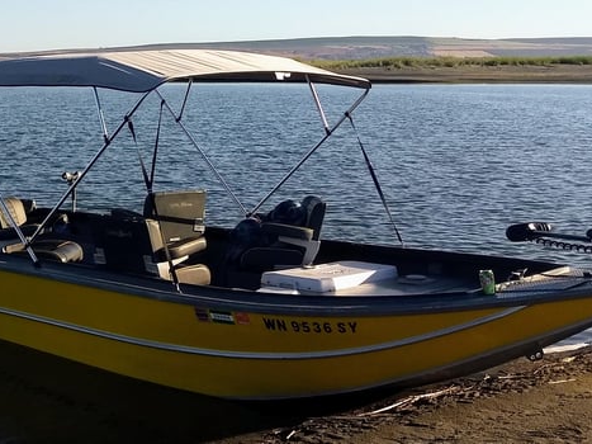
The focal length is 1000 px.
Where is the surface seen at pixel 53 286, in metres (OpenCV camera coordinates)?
(-2.03, 0.54, 8.26)

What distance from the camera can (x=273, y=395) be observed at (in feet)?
24.8

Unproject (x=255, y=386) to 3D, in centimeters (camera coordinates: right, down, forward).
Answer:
(-31, 124, 756)

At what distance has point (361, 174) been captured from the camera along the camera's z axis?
20578 mm

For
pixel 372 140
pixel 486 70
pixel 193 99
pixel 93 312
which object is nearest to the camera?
pixel 93 312

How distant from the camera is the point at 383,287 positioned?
822 centimetres

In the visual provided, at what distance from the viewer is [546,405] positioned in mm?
7141

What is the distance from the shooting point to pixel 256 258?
28.4ft

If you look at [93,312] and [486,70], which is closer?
[93,312]

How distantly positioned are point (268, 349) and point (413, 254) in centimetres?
197

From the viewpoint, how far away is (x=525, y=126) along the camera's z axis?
111 feet

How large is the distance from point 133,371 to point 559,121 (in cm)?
3027

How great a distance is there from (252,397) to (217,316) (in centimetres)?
77

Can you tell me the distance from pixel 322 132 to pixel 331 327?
25141 mm

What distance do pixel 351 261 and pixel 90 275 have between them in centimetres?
229

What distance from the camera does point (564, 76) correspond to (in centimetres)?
7120

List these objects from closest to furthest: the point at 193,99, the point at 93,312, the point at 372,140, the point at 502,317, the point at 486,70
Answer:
the point at 502,317
the point at 93,312
the point at 372,140
the point at 193,99
the point at 486,70

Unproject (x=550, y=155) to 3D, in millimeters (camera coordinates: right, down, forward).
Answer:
(6148, -1611, 24727)

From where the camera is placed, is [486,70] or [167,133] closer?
[167,133]

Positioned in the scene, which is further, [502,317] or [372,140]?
[372,140]

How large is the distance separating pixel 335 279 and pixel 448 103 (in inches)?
1596

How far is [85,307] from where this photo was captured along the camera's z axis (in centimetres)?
817

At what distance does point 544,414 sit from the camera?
694cm
